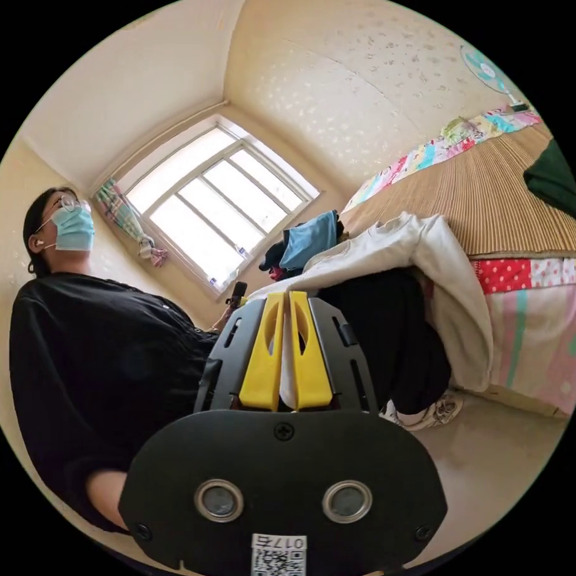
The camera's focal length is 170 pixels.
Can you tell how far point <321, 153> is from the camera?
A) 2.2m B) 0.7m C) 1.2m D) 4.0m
A
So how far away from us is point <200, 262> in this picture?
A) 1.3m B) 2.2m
B
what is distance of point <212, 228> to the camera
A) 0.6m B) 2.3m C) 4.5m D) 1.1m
B
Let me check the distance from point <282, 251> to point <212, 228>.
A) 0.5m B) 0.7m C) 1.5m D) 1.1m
C
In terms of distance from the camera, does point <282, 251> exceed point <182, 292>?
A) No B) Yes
A
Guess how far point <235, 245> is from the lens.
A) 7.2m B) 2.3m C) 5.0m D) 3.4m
B
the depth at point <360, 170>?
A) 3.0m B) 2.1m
B
